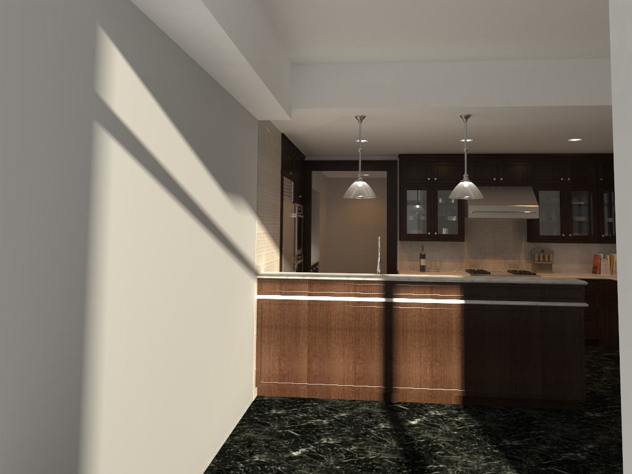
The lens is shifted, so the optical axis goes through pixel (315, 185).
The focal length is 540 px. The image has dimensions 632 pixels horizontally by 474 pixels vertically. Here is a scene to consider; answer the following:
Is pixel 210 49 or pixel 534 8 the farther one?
pixel 534 8

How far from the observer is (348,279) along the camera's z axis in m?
4.83

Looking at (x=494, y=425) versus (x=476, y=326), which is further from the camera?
(x=476, y=326)

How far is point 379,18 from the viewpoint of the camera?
3846mm

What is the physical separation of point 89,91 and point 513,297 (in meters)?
3.91

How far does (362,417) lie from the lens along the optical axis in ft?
14.4

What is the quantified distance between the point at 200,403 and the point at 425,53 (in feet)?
10.5

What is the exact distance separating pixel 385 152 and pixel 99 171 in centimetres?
599

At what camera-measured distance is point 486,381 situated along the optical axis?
15.3ft

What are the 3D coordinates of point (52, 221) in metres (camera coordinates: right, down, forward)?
(-0.86, 0.12, 1.77)

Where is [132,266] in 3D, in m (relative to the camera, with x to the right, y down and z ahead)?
(-0.80, 0.35, 2.37)

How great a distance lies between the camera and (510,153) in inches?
303

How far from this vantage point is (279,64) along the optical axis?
14.0ft

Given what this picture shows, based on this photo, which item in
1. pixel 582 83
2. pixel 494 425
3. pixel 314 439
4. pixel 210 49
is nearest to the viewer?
pixel 210 49

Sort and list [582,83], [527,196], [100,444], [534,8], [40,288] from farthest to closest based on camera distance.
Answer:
[527,196] → [582,83] → [534,8] → [100,444] → [40,288]

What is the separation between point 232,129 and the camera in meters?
4.06

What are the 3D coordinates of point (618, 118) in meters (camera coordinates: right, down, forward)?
(0.63, -0.14, 1.13)

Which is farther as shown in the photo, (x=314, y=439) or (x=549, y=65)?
(x=549, y=65)

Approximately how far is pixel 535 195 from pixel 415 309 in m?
3.74

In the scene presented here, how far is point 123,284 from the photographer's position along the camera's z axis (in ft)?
7.49

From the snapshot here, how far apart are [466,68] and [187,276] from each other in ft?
10.2

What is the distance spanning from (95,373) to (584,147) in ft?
22.1

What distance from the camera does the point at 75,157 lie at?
1912mm
